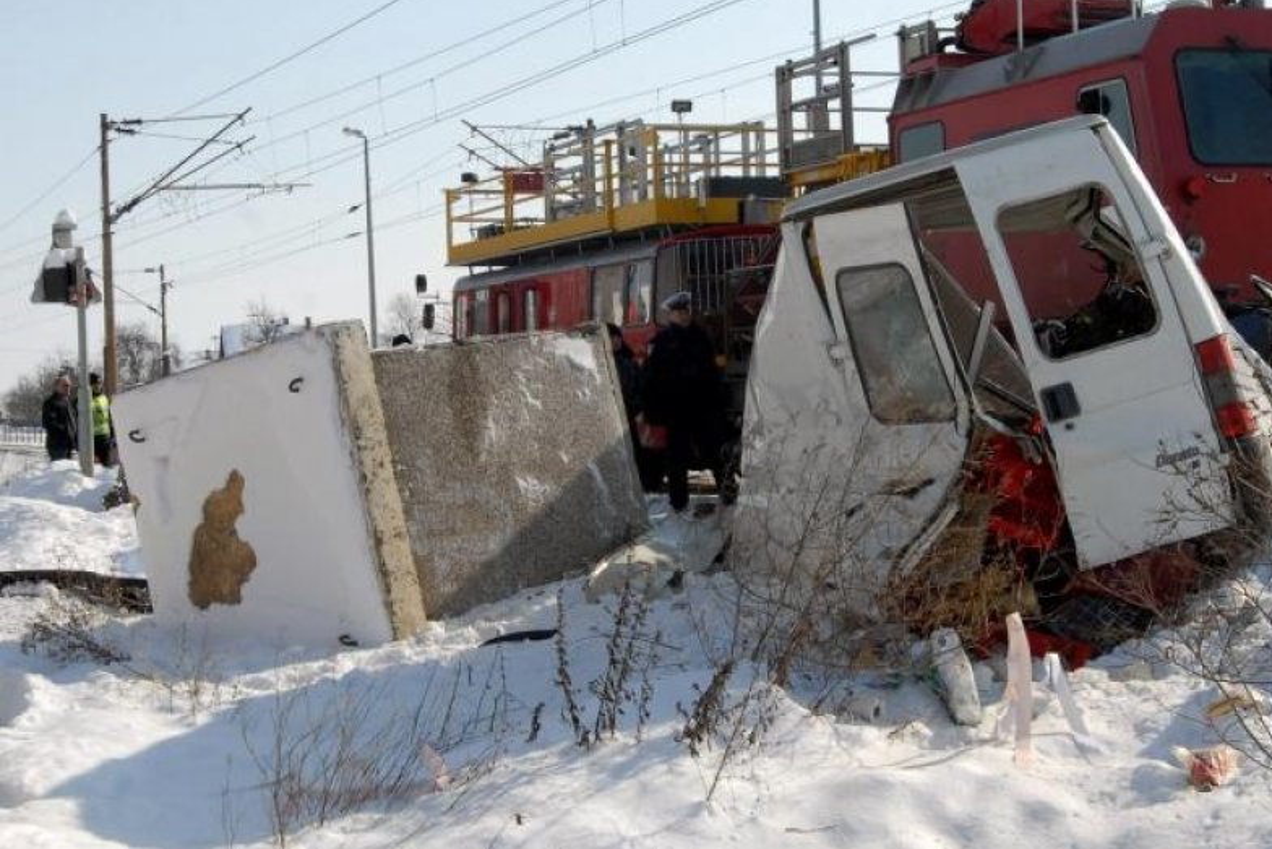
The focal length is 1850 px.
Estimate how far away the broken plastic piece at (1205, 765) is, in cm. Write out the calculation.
Endpoints: (1177, 756), (1240, 756)
Actual size ≈ 21.0 cm
Size in pixels = 1240 - 1177 = 63 px
Distance = focal length × actual size / size in pixels = 1850 × 21.0 / 63 = 616.7 cm
